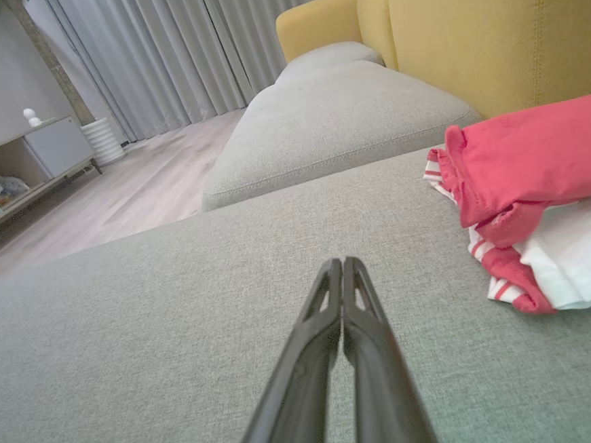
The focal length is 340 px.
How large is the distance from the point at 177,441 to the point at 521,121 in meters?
0.29

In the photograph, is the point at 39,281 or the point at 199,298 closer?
the point at 199,298

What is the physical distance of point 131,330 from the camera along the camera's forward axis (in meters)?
0.26

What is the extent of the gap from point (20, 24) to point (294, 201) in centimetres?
367.7

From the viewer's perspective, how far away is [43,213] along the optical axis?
245.5cm

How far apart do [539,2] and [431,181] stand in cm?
35.5

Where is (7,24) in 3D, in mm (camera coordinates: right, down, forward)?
(-2227, -1523, 2843)

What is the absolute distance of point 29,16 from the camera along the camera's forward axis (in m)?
2.78

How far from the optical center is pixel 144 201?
6.289 ft

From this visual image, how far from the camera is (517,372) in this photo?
5.32 inches

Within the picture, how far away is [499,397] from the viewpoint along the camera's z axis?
0.13 m

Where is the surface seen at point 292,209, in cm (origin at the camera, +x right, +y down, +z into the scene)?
(-0.2, -1.2, 34.4)

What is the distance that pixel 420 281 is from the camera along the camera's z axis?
198mm

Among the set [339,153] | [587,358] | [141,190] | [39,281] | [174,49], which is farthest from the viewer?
[174,49]

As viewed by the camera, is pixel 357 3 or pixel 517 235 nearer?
pixel 517 235

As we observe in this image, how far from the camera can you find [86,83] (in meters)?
3.56

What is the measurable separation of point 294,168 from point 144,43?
3573mm
